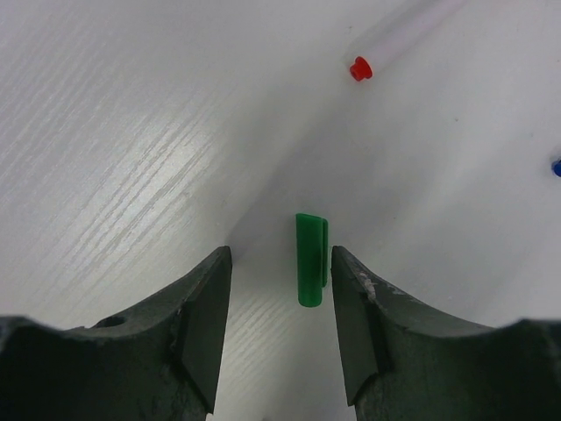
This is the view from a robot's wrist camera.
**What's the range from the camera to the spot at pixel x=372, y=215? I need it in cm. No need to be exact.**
16

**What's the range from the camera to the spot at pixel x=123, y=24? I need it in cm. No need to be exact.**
13

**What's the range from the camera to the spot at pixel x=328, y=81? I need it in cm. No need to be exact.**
14

